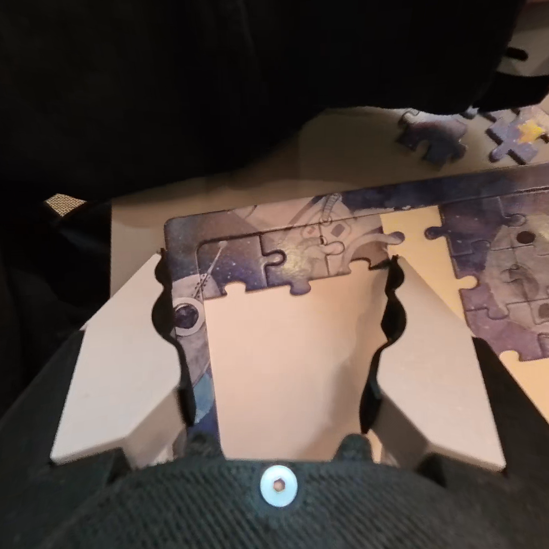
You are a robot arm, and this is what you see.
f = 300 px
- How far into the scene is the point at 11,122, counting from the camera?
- ~12.7 cm
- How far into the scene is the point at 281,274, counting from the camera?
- ~15.0 cm
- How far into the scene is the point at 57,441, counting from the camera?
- ~6.0 cm
